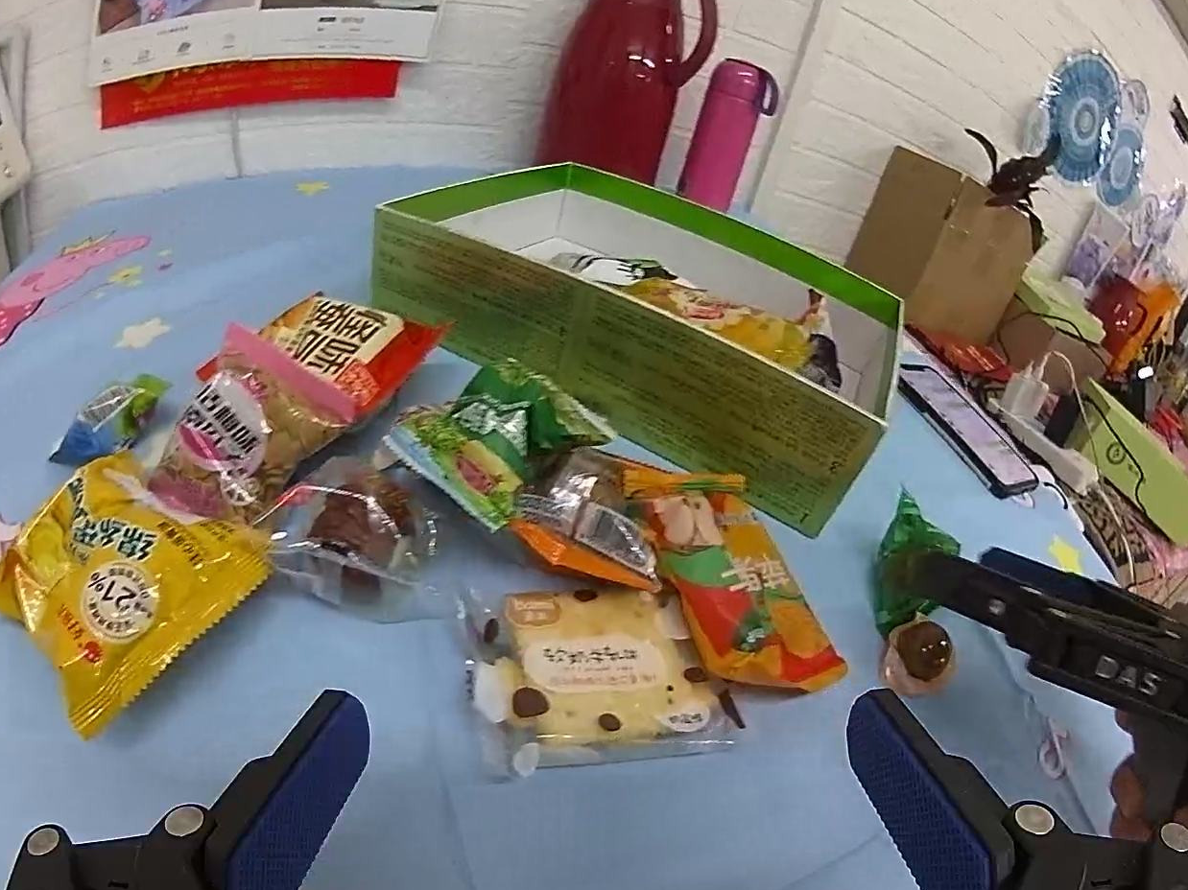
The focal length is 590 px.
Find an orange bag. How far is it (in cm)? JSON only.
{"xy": [738, 590], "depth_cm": 19.5}
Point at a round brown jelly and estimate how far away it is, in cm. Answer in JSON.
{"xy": [917, 651], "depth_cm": 22.0}
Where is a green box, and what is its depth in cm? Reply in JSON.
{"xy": [655, 350], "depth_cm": 24.7}
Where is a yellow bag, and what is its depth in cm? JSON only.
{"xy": [114, 581], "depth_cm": 12.6}
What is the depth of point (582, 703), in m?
0.170
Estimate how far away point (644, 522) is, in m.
0.204
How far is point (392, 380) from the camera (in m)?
0.235
